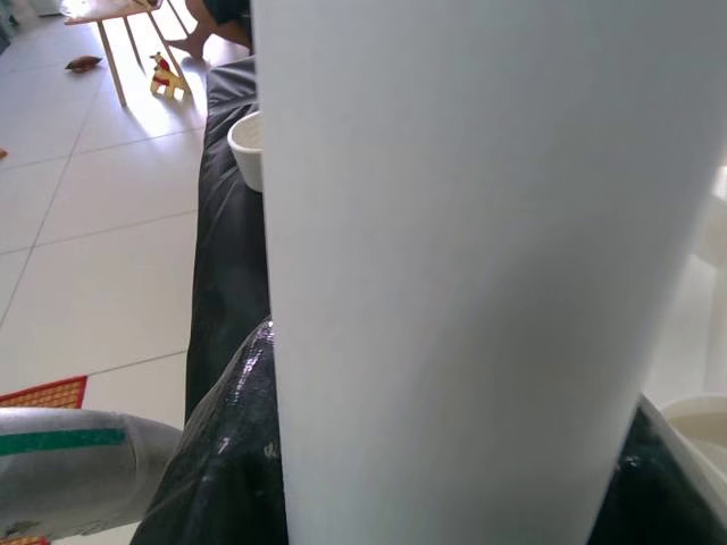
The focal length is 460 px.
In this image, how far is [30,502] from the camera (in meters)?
0.279

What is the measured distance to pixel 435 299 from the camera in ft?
0.181

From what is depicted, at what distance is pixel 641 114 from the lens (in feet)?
0.158

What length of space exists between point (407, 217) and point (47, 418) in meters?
0.365

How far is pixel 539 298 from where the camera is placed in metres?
0.054

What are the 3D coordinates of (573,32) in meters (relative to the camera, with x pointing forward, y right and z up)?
(0.046, 0.021, 0.023)

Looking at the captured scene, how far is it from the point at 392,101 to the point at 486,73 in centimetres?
1.0

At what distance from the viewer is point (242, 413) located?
0.063 m

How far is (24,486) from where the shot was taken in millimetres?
277

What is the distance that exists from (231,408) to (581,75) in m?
0.059

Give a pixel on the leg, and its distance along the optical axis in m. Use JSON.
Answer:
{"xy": [454, 284], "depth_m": 0.054}

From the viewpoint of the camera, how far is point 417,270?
55mm

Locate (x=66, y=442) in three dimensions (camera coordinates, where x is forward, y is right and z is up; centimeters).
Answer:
(31.4, -20.3, -12.1)

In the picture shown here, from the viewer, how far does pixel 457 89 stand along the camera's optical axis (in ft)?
0.159
